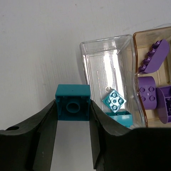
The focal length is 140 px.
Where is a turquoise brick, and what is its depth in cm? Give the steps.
Pixel: (72, 96)
Opposite edges: (72, 84), (72, 120)
Span in pixels = 120 - 84 = 36 px
True span ≈ 3.6 cm
Depth = focal length × true span / span in pixels = 140 × 3.6 / 36 = 14.0 cm
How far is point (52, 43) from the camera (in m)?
0.285
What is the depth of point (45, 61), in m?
0.287
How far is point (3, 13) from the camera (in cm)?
29.6
